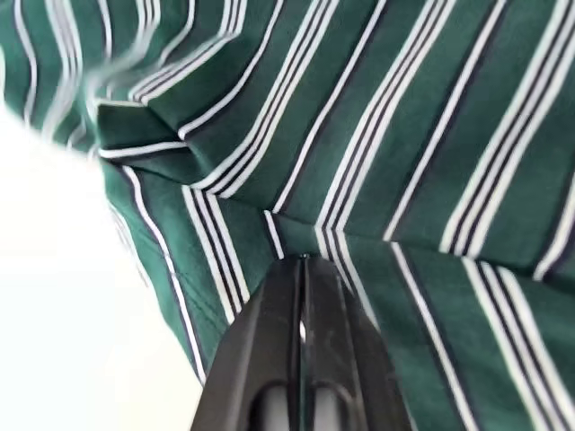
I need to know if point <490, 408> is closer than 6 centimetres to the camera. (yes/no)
No
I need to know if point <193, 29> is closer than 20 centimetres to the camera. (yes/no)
Yes
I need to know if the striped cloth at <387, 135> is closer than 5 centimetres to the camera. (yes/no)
No
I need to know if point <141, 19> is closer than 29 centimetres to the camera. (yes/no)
Yes
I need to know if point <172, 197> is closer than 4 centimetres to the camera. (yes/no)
No
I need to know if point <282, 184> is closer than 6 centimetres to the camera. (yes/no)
No
